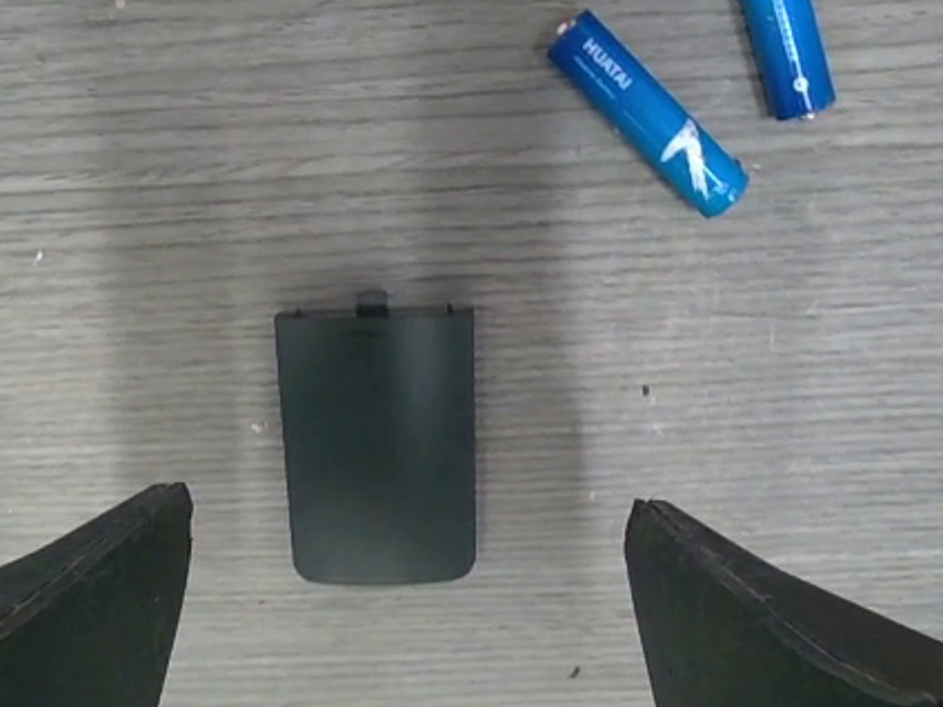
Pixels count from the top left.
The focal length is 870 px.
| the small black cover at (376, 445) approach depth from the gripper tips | 0.023 m |
